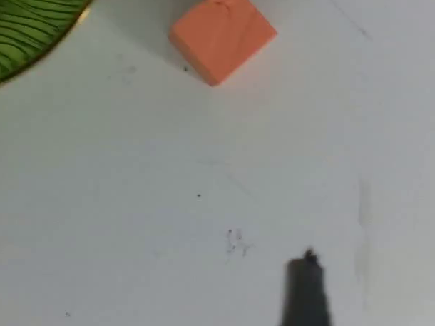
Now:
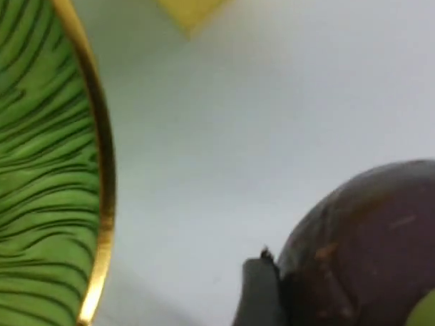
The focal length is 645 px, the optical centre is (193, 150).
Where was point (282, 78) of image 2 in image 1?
out of view
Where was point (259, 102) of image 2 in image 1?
out of view
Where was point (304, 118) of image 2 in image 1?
out of view
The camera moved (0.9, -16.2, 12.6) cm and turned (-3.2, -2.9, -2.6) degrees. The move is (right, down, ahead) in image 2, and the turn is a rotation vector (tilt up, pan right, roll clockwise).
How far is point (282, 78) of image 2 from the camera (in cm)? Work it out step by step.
In image 1: out of view, so can't triangulate
Estimated depth ≈ 18.1 cm
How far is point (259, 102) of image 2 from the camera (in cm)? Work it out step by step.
In image 1: out of view, so can't triangulate
Estimated depth ≈ 18.2 cm
